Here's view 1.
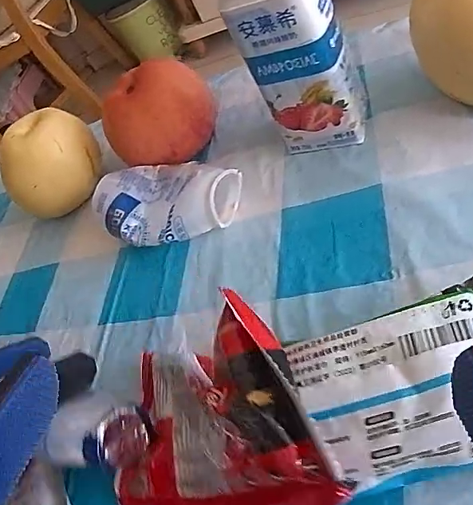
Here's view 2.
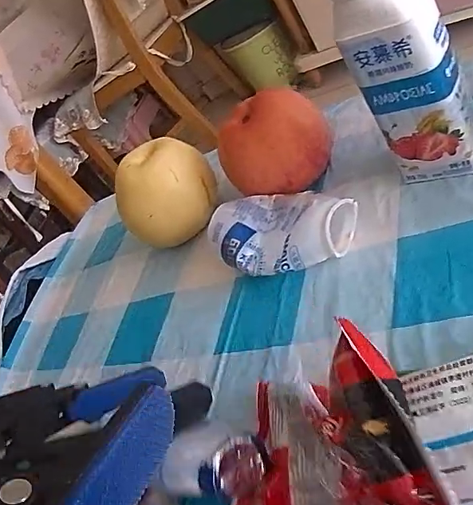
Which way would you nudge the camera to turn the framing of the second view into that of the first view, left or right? right
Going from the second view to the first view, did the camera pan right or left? right
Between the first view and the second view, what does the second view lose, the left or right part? right
